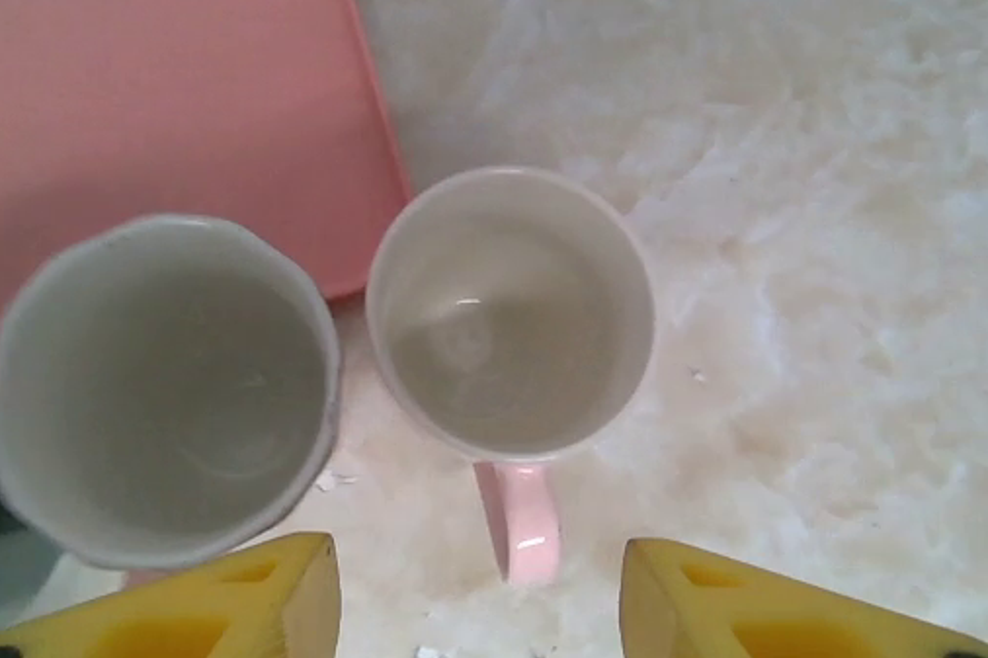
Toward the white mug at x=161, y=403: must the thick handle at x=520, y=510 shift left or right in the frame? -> left
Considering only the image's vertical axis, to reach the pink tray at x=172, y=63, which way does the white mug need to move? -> up
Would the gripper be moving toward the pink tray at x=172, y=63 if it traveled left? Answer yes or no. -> yes
